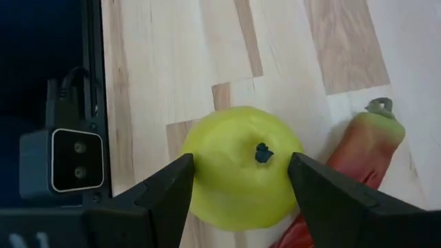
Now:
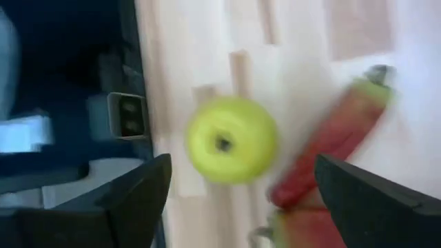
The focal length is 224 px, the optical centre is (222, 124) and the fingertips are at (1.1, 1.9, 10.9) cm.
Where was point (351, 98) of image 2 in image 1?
[358, 132]
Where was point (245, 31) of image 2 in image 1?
[229, 60]
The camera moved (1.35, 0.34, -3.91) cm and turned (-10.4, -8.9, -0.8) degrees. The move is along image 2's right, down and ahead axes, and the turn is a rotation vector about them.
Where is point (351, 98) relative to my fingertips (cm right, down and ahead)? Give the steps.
In image 1: (358, 132)
Lens distortion: small
Corrected for the turn = (358, 132) rotated by (10.4, 8.9, 0.8) degrees = (413, 92)
Parallax in x = 413 - 351 = 62 px
Pixels from centre = 413 - 222 = 191 px
Depth = (focal length · move right - pixels from centre · move ahead) / parallax = (224 · 1.35 - 191 · (-3.91)) / 62 = (302.4 - (-746.81)) / 62 = 1049.21 / 62 = 16.9 cm
Right of the camera = (x - centre x) · depth / focal length = (351 - 222) · 16.9 / 224 = 9.7 cm
Down from the camera = (y - centre y) · depth / focal length = (98 - 124) · 16.9 / 224 = -2.0 cm
From the fingertips = (right, down, depth) - fingertips = (9.7, -2.0, 16.9) - (1.1, 1.9, 10.9) = (8.6, -3.9, 6.0) cm
Between the fingers? no
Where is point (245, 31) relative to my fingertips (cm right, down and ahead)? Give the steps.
In image 1: (229, 60)
Lens distortion: small
Corrected for the turn = (229, 60) rotated by (10.4, 8.9, 0.8) degrees = (268, 12)
Parallax in x = 268 - 245 = 23 px
Pixels from centre = 268 - 222 = 46 px
Depth = (focal length · move right - pixels from centre · move ahead) / parallax = (224 · 1.35 - 46 · (-3.91)) / 23 = (302.4 - (-179.86)) / 23 = 482.26 / 23 = 21.0 cm
Right of the camera = (x - centre x) · depth / focal length = (245 - 222) · 21.0 / 224 = 2.2 cm
Down from the camera = (y - centre y) · depth / focal length = (31 - 124) · 21.0 / 224 = -8.7 cm
From the fingertips = (right, down, depth) - fingertips = (2.2, -8.7, 21.0) - (1.1, 1.9, 10.9) = (1.1, -10.6, 10.1) cm
Between the fingers? no
